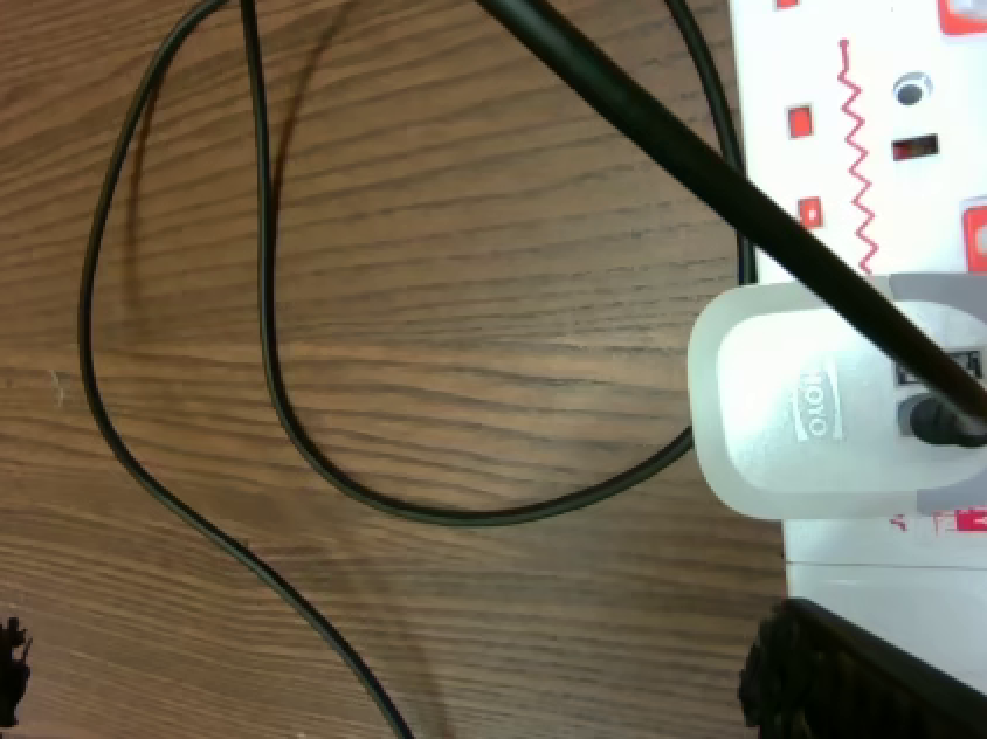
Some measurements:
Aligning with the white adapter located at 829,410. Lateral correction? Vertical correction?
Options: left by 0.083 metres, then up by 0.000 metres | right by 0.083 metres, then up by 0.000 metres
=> right by 0.083 metres, then up by 0.000 metres
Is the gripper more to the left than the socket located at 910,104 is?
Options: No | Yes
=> Yes
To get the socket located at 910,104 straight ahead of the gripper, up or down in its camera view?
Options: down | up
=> up
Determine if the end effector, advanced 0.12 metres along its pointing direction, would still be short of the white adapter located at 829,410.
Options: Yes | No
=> No
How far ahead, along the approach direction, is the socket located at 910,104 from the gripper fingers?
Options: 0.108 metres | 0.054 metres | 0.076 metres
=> 0.108 metres
